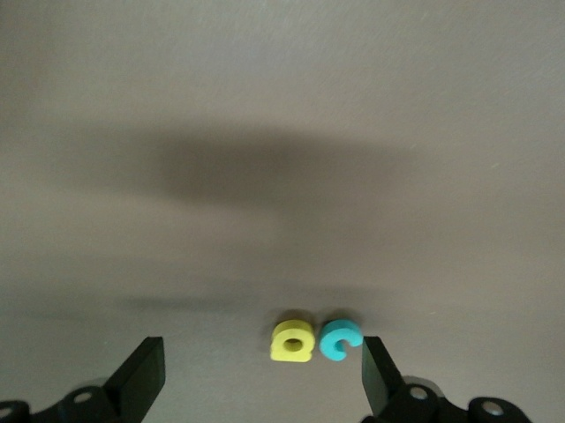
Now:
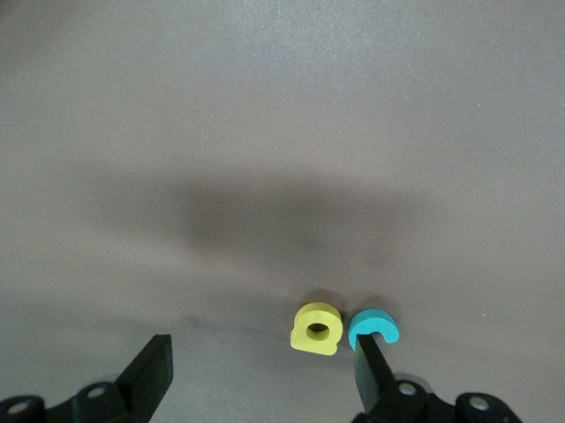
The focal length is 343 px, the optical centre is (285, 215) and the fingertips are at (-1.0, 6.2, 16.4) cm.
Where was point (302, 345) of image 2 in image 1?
[280, 356]
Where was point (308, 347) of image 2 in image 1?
[285, 357]
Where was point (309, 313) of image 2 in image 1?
[284, 331]
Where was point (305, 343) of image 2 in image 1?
[282, 355]
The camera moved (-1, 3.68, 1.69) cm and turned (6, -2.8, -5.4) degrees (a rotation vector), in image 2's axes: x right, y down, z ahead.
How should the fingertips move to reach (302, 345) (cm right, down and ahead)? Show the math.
In image 1: (280, 356)
Lens distortion: small
Corrected for the turn = (280, 356) rotated by (-6, 2.8, 5.4) degrees = (281, 400)
Disparity in y = 400 - 345 = 55 px
Pixels from centre = 400 - 215 = 185 px
Depth = (focal length · move down - pixels from centre · move ahead) / disparity = (343 · 3.68 - 185 · 1.69) / 55 = (1262.24 - 312.65) / 55 = 949.59 / 55 = 17.3 cm
Right of the camera = (x - centre x) · depth / focal length = (302 - 285) · 17.3 / 343 = 0.9 cm
Down from the camera = (y - centre y) · depth / focal length = (345 - 215) · 17.3 / 343 = 6.6 cm
Offset = (right, down, depth) - fingertips = (0.9, 6.6, 17.3) - (-1.0, 6.2, 16.4) = (1.9, 0.4, 0.9) cm
If I closed now, would that point be between the fingertips? maybe
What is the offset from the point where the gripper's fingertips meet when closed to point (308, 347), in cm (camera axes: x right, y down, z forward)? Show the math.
In image 1: (285, 357)
Lens distortion: small
Corrected for the turn = (285, 357) rotated by (-6, 2.8, 5.4) degrees = (286, 401)
Disparity in y = 401 - 347 = 54 px
Pixels from centre = 401 - 215 = 186 px
Depth = (focal length · move down - pixels from centre · move ahead) / disparity = (343 · 3.68 - 186 · 1.69) / 54 = (1262.24 - 314.34) / 54 = 947.9 / 54 = 17.6 cm
Right of the camera = (x - centre x) · depth / focal length = (308 - 285) · 17.6 / 343 = 1.2 cm
Down from the camera = (y - centre y) · depth / focal length = (347 - 215) · 17.6 / 343 = 6.8 cm
Offset = (right, down, depth) - fingertips = (1.2, 6.8, 17.6) - (-1.0, 6.2, 16.4) = (2.2, 0.6, 1.2) cm
If I closed now, would that point be between the fingertips? maybe
